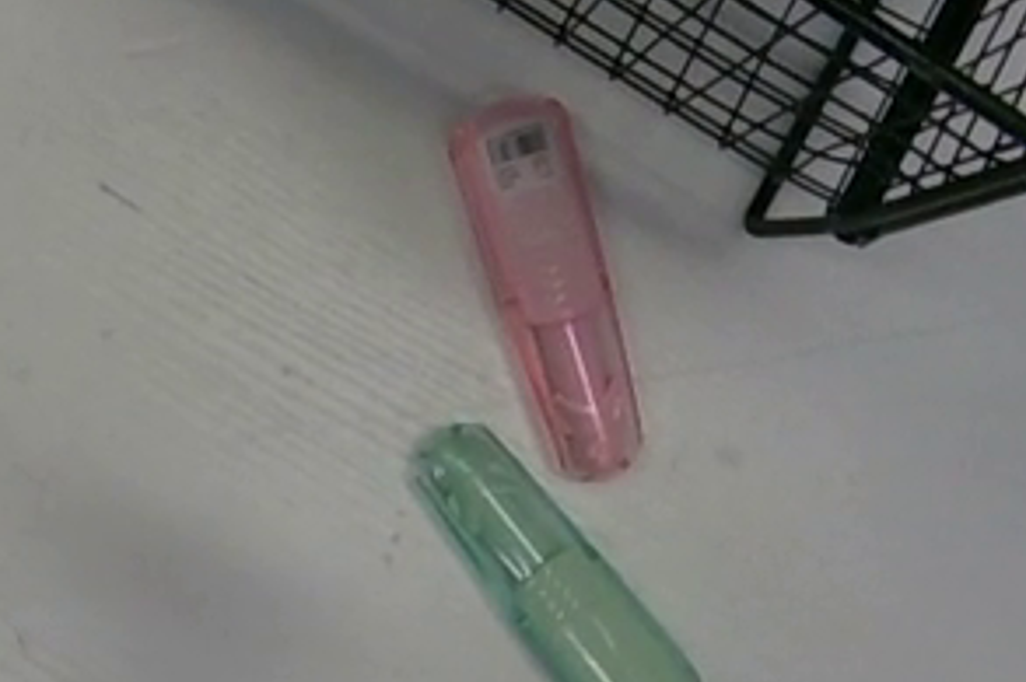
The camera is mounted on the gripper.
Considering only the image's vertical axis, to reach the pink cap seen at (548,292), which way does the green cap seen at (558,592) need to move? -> up
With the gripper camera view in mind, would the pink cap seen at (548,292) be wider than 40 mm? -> no
